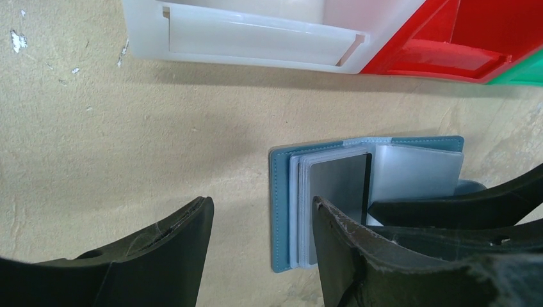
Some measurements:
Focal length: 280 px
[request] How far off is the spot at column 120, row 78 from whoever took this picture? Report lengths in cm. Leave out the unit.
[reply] 14.2
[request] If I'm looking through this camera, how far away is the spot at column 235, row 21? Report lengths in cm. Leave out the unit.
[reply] 11.6
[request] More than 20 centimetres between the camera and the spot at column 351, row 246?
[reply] No.
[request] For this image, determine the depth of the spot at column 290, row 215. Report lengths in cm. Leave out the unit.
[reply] 20.6
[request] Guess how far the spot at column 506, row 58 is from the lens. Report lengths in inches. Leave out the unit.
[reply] 7.2
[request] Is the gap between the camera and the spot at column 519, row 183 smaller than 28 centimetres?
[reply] Yes.
